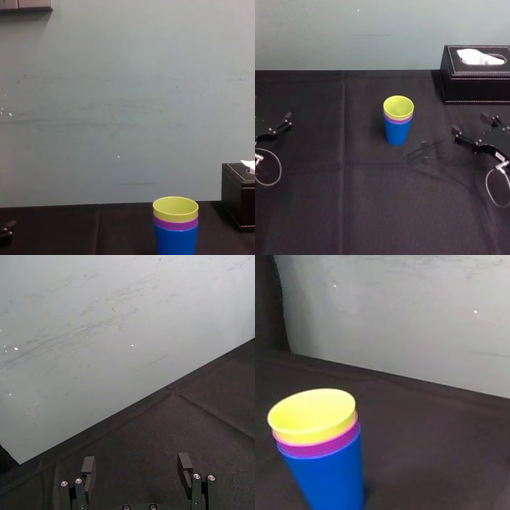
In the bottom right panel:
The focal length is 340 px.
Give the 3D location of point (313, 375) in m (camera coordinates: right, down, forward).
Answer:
(-0.111, -0.010, 0.588)

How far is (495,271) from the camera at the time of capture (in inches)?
25.33

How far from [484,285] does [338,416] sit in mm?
518

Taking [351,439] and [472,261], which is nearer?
[351,439]

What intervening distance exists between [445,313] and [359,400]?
0.360m

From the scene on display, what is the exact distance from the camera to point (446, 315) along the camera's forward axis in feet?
2.461

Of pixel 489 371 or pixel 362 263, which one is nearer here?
pixel 489 371

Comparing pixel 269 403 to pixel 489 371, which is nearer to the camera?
pixel 269 403

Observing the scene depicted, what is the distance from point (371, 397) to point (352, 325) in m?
0.489

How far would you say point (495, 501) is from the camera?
0.930ft

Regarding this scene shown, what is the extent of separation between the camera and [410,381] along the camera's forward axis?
52.6cm

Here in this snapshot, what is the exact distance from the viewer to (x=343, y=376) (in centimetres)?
57.1

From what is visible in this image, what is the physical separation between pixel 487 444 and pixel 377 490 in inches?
5.31

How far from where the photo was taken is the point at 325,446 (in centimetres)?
24.3

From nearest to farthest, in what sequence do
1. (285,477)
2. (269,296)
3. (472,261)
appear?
(285,477) → (472,261) → (269,296)

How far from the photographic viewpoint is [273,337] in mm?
929

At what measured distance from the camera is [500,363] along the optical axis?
0.708 metres

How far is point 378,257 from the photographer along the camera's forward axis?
0.808 meters

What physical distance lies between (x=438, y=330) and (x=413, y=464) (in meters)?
0.485

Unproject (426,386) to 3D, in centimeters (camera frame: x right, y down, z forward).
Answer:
(6.7, 0.6, 50.6)

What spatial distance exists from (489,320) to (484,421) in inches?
13.72

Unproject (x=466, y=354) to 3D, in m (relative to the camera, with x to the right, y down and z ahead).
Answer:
(0.192, -0.065, 0.752)

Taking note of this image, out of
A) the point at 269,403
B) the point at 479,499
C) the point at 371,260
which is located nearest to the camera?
the point at 479,499
